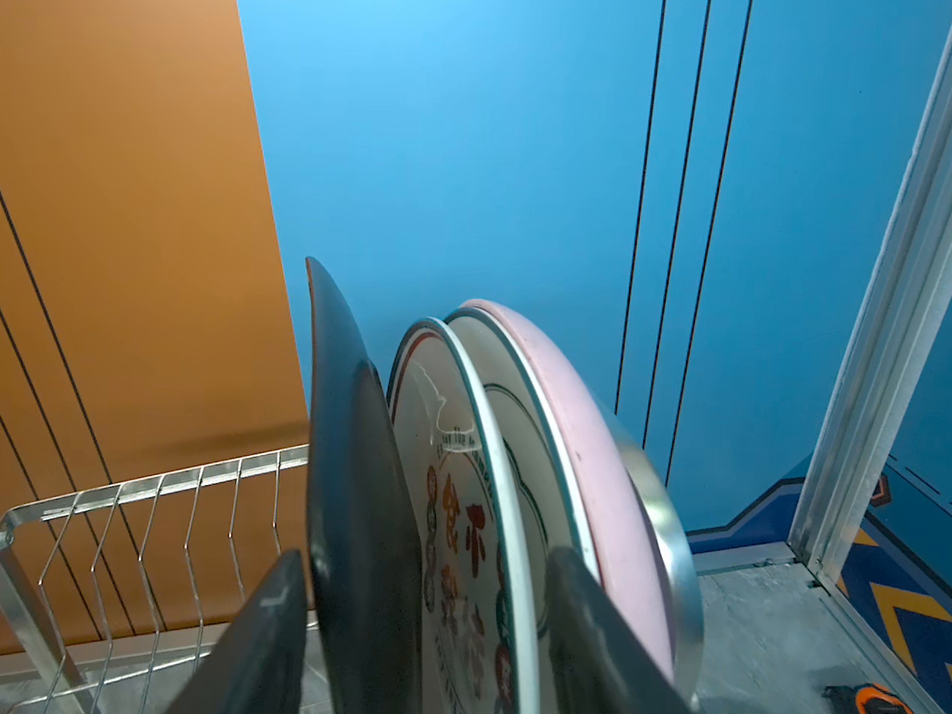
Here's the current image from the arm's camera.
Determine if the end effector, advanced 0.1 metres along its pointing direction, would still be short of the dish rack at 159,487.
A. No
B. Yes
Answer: B.
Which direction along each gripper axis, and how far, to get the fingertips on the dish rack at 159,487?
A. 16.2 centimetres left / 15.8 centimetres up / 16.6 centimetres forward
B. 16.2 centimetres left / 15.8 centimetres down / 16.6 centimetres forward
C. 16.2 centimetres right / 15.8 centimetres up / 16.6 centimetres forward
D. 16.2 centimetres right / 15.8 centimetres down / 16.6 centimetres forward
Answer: B.
